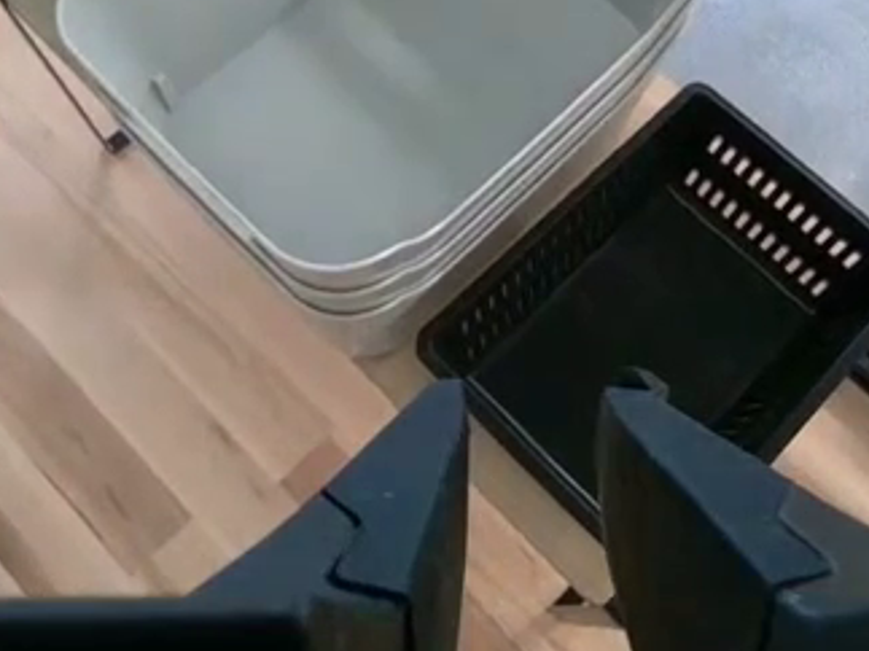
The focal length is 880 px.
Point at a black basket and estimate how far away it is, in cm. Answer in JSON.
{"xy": [703, 275], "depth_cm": 36.5}
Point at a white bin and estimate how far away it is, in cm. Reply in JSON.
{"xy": [369, 17], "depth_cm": 36.9}
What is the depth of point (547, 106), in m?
0.356
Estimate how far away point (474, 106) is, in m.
0.357
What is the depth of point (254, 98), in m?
0.354
